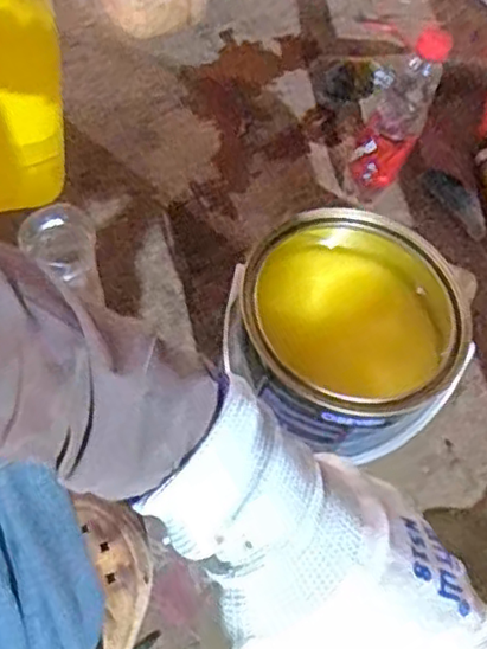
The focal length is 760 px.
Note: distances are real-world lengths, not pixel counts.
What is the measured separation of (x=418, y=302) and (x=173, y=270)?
291 mm

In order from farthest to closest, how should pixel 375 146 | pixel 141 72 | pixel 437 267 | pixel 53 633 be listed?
pixel 141 72
pixel 375 146
pixel 437 267
pixel 53 633

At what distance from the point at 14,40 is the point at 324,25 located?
0.528 metres

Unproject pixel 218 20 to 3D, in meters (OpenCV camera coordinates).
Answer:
(-0.033, -0.401, 0.976)

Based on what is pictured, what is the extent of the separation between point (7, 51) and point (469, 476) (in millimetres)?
574

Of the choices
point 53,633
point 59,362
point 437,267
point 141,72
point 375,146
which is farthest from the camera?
point 141,72

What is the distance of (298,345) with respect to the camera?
662 millimetres

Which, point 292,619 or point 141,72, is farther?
point 141,72

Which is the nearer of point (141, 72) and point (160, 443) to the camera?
point (160, 443)

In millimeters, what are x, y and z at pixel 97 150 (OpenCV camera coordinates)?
(-167, -199, 846)

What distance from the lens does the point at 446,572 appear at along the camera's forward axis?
0.901 ft

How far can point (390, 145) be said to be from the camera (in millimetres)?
799

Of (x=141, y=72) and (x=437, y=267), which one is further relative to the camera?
(x=141, y=72)

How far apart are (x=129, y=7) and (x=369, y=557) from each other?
812 mm

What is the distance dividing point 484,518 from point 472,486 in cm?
3.0

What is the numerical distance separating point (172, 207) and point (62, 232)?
210mm

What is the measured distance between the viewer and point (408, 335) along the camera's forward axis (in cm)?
62.8

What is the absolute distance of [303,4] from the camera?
3.308 feet

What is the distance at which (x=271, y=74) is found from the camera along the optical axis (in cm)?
95.7

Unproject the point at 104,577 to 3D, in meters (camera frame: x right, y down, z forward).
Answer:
(-0.109, 0.197, 0.602)

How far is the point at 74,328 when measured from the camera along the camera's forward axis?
0.782 ft

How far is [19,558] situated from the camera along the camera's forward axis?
1.023 feet

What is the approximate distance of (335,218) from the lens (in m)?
0.629
